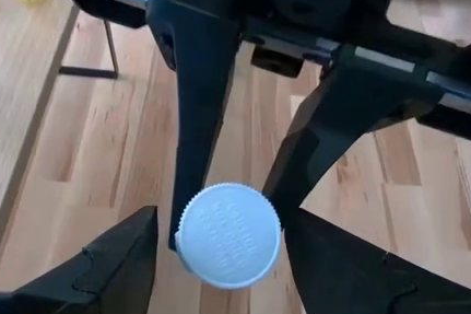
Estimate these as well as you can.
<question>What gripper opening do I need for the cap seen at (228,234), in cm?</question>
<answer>2.6 cm</answer>
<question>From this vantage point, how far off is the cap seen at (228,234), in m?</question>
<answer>0.089 m</answer>
